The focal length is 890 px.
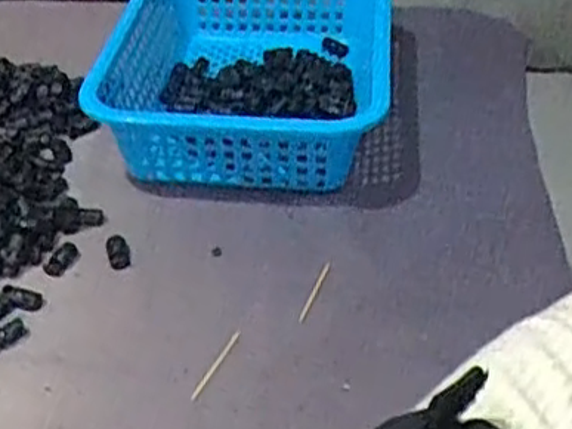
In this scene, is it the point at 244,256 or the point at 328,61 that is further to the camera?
the point at 328,61

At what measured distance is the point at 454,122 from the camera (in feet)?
2.712

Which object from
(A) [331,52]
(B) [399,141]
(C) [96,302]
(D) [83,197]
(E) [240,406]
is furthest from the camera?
(A) [331,52]

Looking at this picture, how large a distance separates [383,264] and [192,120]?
0.165 meters

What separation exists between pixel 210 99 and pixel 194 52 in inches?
4.26

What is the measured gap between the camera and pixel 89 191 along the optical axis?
0.657 metres

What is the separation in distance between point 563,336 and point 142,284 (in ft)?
1.144

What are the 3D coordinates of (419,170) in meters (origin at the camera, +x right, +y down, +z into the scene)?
(0.110, -0.036, 0.750)

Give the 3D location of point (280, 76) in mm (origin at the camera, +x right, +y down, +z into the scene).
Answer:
(-5, -118, 765)

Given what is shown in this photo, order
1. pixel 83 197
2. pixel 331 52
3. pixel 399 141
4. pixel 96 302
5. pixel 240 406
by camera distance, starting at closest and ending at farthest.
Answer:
pixel 240 406 < pixel 96 302 < pixel 83 197 < pixel 399 141 < pixel 331 52

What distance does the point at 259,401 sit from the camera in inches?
20.24

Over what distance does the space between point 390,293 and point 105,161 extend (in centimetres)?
24.9

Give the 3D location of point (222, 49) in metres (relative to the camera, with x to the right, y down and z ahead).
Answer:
(-0.061, -0.157, 0.849)

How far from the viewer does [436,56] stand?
886 millimetres

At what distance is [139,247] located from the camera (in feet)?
2.023

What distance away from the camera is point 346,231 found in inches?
25.12

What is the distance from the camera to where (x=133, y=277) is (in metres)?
0.597

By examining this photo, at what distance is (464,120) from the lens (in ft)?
2.657

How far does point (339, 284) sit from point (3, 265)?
228 mm

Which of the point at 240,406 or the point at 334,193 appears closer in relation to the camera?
the point at 240,406

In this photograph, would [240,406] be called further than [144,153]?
No

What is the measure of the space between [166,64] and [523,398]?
0.576 m

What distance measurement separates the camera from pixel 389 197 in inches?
27.36
